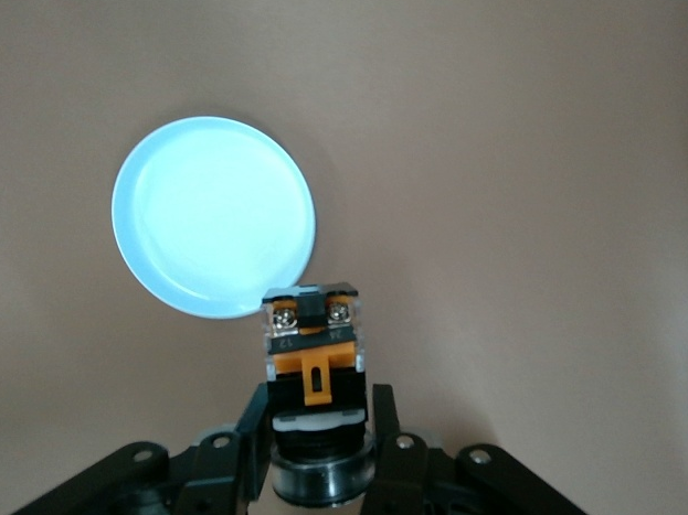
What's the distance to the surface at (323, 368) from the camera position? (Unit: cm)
Somewhere near 13.2cm.

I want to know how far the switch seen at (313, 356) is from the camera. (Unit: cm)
The switch seen at (313, 356) sits about 13.2cm away.

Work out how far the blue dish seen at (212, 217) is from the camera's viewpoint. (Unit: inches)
16.2in.

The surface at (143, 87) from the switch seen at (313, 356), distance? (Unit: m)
That's roughly 0.361m.

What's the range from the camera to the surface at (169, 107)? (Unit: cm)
It's about 39.3cm away.

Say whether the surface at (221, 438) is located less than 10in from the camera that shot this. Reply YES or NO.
YES

